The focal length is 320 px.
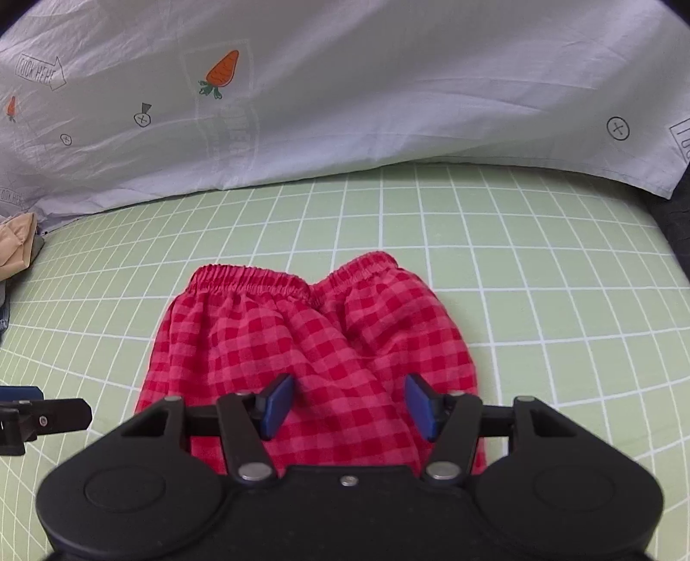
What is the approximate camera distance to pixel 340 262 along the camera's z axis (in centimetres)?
25.9

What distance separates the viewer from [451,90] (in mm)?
246

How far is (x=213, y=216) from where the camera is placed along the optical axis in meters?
0.335

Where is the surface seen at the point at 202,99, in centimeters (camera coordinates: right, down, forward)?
(-17.2, -23.1, 28.6)

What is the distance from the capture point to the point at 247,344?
160mm

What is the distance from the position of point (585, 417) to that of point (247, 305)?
22.5 cm

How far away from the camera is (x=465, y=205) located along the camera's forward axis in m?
0.288

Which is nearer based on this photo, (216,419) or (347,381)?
(216,419)

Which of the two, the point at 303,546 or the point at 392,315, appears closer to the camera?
the point at 303,546

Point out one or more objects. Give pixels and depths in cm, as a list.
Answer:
- green grid sheet (539, 268): 22.9 cm

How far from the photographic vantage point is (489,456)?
0.151 metres

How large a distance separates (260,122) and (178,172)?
0.492 ft

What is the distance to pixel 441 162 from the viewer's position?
0.340m

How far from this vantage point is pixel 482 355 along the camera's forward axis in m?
0.191

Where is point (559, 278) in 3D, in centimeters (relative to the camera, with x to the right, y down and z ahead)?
(16.5, -1.9, 22.0)

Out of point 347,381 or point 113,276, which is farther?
point 113,276

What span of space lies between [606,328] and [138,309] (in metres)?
0.401

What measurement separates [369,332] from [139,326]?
213 millimetres
